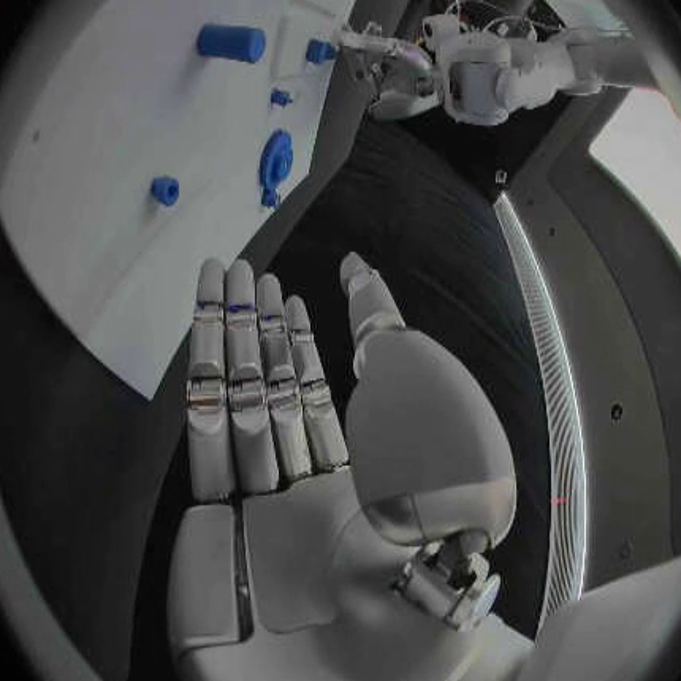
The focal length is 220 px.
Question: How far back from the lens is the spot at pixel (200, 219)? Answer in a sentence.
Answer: The image puts the spot at pixel (200, 219) at a depth of 151 millimetres.

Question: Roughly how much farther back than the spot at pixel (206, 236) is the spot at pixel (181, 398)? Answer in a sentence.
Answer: How much farther the spot at pixel (181, 398) is than the spot at pixel (206, 236) from the camera: 60 millimetres.

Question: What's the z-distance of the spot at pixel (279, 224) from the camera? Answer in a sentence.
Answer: The scene depth at the spot at pixel (279, 224) is 378 millimetres.

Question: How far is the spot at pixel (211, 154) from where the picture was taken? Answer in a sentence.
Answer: The distance from the camera to the spot at pixel (211, 154) comes out to 126 millimetres.

